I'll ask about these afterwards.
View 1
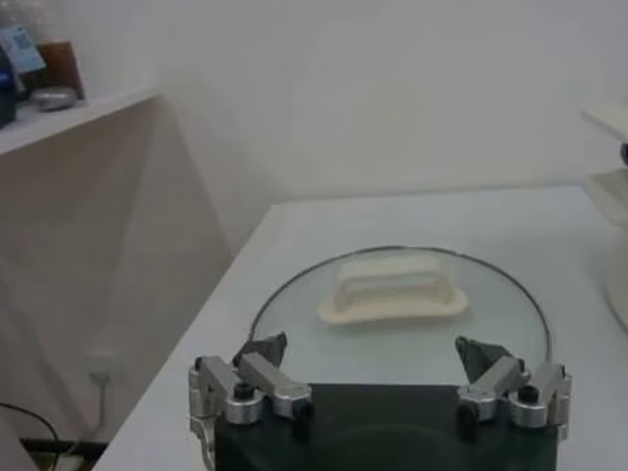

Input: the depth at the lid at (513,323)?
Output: 15.4 inches or so.
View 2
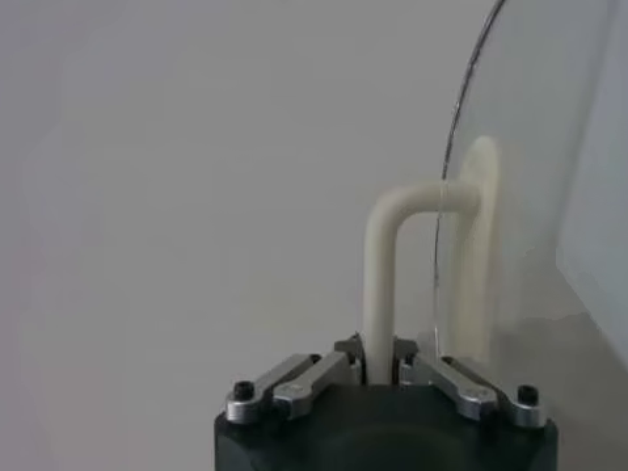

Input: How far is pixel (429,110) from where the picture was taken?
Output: Approximately 19.0 inches.
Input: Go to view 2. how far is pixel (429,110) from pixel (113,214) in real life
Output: Roughly 16.7 inches in a straight line.
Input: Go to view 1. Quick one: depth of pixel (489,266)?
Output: Estimated at 18.6 inches.
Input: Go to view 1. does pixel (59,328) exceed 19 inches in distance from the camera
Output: Yes.
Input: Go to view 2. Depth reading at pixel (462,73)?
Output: Roughly 18.0 inches.
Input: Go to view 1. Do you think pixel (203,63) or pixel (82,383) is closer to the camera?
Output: pixel (203,63)
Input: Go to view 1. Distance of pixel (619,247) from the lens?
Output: Around 14.5 inches.
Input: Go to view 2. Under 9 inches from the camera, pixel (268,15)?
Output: No.
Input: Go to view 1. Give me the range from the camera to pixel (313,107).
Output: Somewhere near 25.9 inches.
